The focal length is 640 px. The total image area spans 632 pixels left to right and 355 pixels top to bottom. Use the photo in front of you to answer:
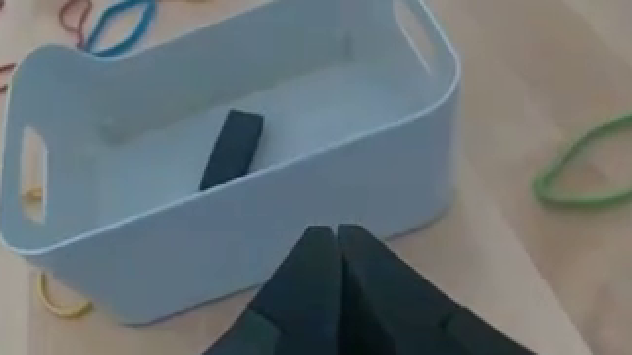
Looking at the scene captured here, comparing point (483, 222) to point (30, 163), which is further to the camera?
point (30, 163)

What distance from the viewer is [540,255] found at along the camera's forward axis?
27.9cm

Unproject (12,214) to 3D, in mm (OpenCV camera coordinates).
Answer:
(-126, 15, 256)

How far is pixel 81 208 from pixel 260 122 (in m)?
0.104

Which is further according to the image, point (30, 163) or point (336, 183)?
point (30, 163)

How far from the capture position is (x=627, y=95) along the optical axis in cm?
32.0

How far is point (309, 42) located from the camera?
36.0 cm

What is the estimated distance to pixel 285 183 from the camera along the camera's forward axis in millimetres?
241

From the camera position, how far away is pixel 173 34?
0.437m

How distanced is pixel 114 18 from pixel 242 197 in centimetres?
28.7

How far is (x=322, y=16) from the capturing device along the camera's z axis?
351 millimetres

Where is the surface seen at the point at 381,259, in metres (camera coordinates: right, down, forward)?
(0.009, 0.012, 0.091)

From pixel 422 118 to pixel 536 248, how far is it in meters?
0.089

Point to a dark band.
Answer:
(230, 146)

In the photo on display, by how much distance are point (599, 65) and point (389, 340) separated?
30.6 centimetres

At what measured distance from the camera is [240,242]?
26.3cm

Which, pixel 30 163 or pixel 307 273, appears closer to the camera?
pixel 307 273

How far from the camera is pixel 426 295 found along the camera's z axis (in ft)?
0.263
